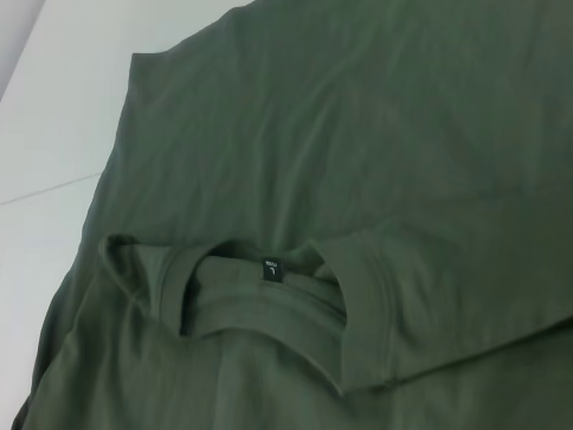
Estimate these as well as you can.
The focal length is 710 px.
Which is farther out, the shirt at <369, 183> or pixel <5, 181>? -> Pixel <5, 181> lies farther out.
Give me the range from the camera to pixel <25, 109>. Round it. -> Maybe 89 centimeters.
Say which is nearer to the lens: pixel <345, 387> or pixel <259, 184>. -> Pixel <345, 387>.
Please estimate how far pixel <57, 386> lies from the shirt at <369, 183>. Round it. -> approx 27 centimeters
Measure pixel <345, 387> to pixel <169, 385>, straight line. Round it. -> About 13 centimeters apart.
Is pixel <169, 385> more in the foreground than pixel <21, 233>? Yes or no? -> Yes.
Check whether the distance from the camera to pixel <57, 386> is below 20 centimeters. Yes or no? -> No.
Could you work out the distance between pixel <5, 181> and pixel <21, 233>? Round it. -> Roughly 13 centimeters.
